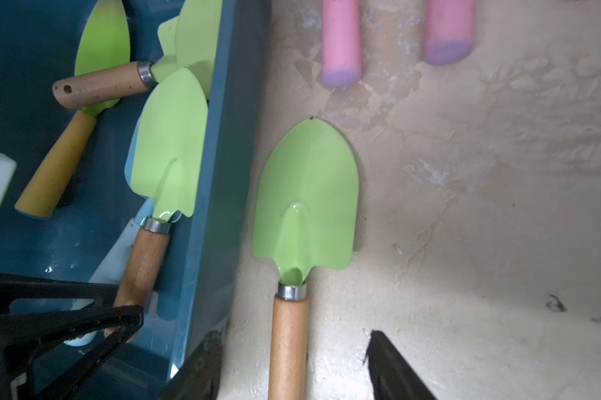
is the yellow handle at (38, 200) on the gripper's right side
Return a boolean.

false

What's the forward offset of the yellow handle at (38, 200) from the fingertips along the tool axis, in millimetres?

149 millimetres forward.

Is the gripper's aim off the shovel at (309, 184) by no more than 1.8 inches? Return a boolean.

true

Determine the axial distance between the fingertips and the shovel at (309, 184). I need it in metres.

0.101 metres or so.

